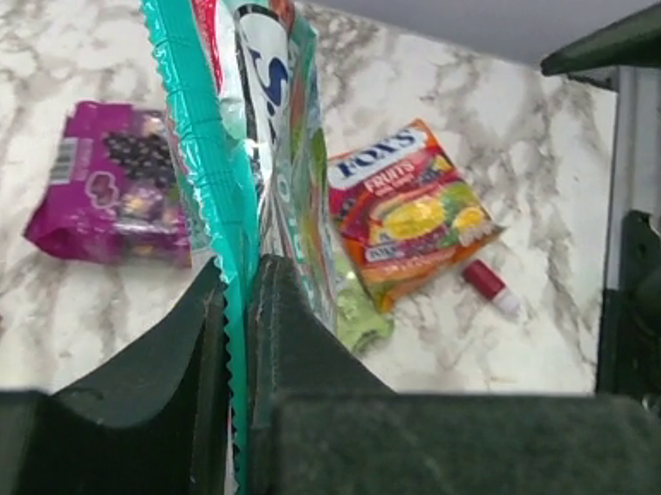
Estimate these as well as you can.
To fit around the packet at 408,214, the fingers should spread 0.117 metres.
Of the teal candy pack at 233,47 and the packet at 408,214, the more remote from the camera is the packet.
